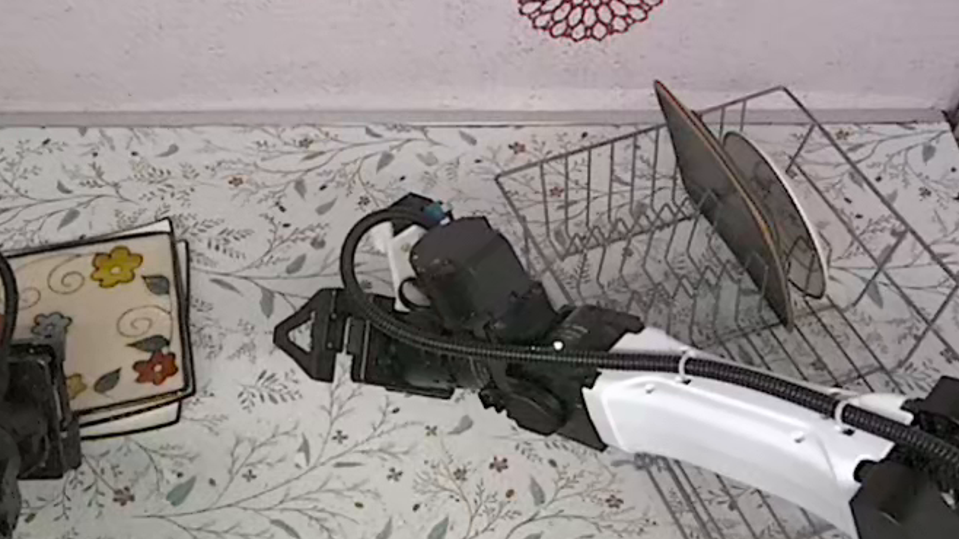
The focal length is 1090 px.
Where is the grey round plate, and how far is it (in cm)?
(783, 210), 91.7 cm
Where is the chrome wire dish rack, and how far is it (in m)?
(746, 227), 1.047 m
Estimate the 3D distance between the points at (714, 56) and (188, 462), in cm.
72.3
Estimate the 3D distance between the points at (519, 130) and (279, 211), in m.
0.290
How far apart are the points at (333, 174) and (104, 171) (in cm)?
25.1
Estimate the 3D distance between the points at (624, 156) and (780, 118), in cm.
17.6
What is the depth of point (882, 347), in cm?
104.9
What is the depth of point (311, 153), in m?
1.211
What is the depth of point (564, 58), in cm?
123.2
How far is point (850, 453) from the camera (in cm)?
51.8
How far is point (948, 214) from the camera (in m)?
1.155
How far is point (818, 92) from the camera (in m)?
1.269
